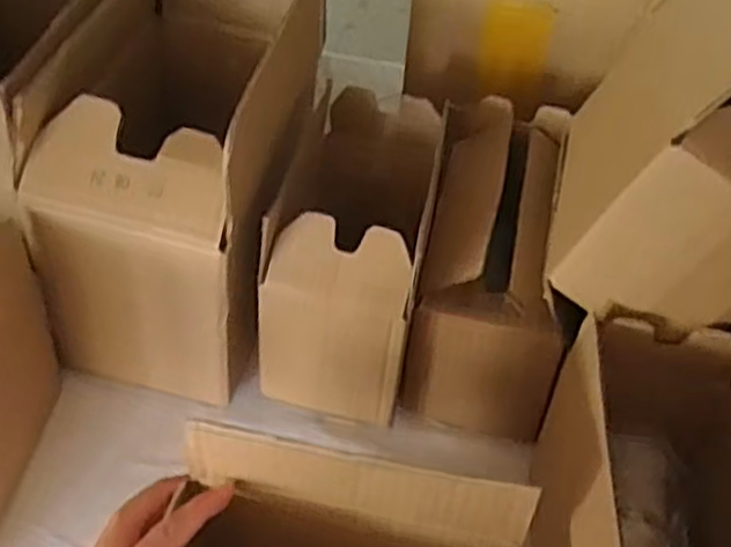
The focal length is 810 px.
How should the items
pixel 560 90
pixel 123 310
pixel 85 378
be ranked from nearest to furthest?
pixel 123 310
pixel 85 378
pixel 560 90

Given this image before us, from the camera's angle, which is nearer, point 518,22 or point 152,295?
point 152,295

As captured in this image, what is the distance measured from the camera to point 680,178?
39.7cm

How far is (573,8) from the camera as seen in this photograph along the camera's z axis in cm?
62.6

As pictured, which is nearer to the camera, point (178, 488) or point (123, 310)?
point (178, 488)

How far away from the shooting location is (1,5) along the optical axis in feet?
2.145

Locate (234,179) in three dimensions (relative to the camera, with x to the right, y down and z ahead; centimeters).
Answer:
(-7.1, -5.0, 44.0)

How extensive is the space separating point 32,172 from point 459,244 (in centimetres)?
26.4

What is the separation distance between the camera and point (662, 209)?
411mm

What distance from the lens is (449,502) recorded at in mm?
375

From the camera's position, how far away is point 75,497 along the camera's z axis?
527mm

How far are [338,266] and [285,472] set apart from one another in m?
0.144

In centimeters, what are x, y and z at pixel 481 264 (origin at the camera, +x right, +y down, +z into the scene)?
(7.0, -0.5, 49.4)

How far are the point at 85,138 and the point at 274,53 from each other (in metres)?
0.125

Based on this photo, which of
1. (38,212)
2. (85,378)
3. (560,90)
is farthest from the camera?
(560,90)

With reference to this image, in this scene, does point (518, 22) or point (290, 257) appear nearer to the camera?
point (290, 257)

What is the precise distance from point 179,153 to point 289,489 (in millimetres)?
205

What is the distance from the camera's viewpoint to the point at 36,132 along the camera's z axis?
47.2 centimetres

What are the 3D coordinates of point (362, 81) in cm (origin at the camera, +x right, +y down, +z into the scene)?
(-0.4, -21.6, 92.9)

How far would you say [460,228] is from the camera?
21.40 inches

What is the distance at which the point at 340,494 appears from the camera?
399mm

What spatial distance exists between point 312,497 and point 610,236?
20.6 cm

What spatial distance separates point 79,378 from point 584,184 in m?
0.376
